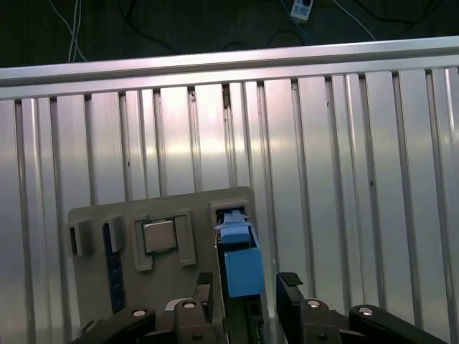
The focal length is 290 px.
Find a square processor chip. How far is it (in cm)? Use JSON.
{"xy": [158, 235], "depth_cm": 30.4}
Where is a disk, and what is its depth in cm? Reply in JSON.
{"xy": [243, 269], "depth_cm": 16.3}
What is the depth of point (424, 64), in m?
0.33
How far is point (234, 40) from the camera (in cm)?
117.0
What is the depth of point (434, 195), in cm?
32.7
